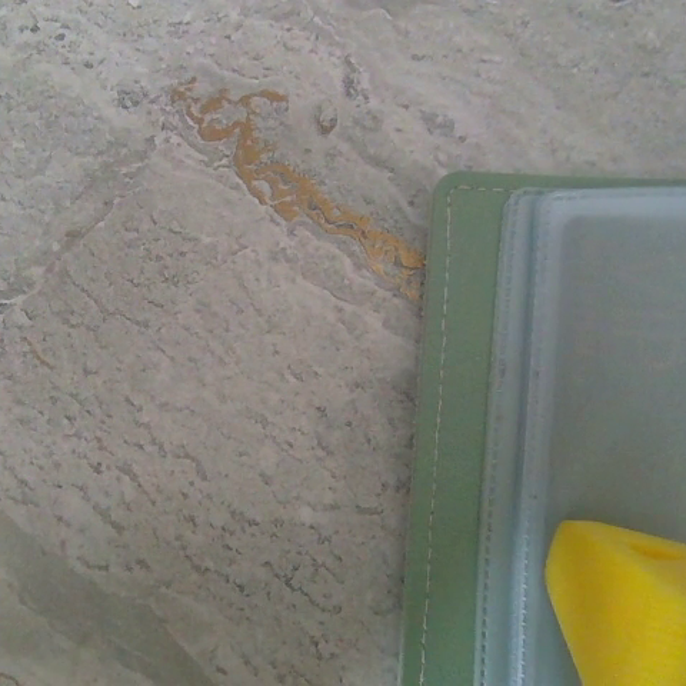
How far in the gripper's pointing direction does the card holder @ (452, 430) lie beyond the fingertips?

Approximately 1.9 centimetres.

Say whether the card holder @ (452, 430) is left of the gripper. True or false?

False

